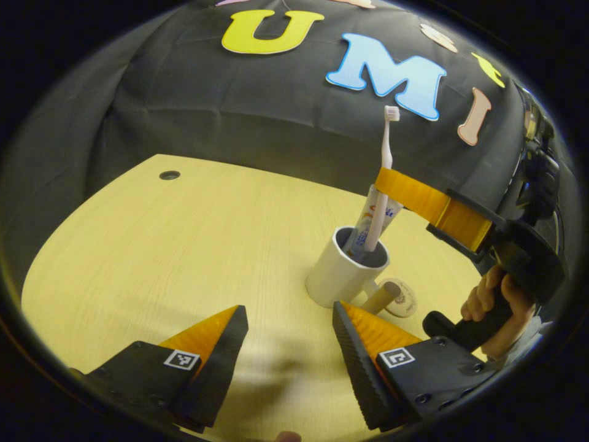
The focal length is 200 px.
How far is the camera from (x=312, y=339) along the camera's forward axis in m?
0.207

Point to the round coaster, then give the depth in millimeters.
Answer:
(404, 299), 303 millimeters

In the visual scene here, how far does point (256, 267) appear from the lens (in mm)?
285

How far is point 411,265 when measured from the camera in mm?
400

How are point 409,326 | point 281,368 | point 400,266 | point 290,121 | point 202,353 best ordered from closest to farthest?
point 202,353, point 281,368, point 409,326, point 400,266, point 290,121

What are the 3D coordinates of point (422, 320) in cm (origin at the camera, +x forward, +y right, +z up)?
(26.5, 24.3, -21.0)

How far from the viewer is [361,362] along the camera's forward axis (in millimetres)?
66

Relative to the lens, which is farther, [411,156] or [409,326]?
[411,156]

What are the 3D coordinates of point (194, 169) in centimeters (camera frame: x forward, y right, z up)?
(51.5, -29.7, 17.8)

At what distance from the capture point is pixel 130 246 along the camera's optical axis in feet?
0.765

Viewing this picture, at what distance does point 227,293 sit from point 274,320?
74mm

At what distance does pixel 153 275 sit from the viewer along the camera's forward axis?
0.695ft

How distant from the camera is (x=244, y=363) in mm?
157

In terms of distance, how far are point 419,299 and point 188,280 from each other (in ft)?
1.386

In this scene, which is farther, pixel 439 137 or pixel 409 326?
pixel 439 137

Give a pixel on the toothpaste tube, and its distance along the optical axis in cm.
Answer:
(367, 213), 19.3 cm

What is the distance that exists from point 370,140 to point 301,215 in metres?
0.350

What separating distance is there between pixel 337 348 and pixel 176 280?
0.239 m

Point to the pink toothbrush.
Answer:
(387, 153)

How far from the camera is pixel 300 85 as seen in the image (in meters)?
0.430

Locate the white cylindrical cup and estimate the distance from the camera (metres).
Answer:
(341, 277), 0.213 metres
